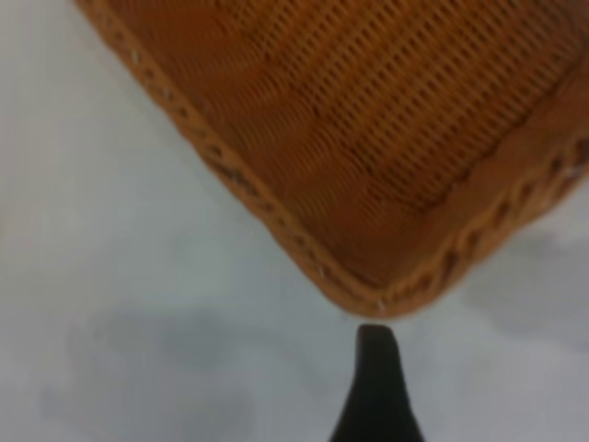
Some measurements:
Input: Which is nearest the camera out of point 529,117 and point 349,306? Tell me briefly.
Output: Going with point 349,306.
Input: Of point 256,245 and point 420,283, which sits deeper in the scene? Tell me briefly.
Output: Point 256,245 lies farther out.
Input: In this picture, how far from the camera is point 144,340? Tell me briefly.
Output: Estimated at 0.387 metres.
Input: From the camera, how far is point 296,384? Tell me briefly.
Output: It's about 0.347 metres away.
Input: point 104,404 further than 0.7 metres from cam
Reply YES or NO.
Output: NO
Input: For the log: distance between point 256,245 and point 349,306? Tell me briefly.
Output: I'd say 0.127 metres.
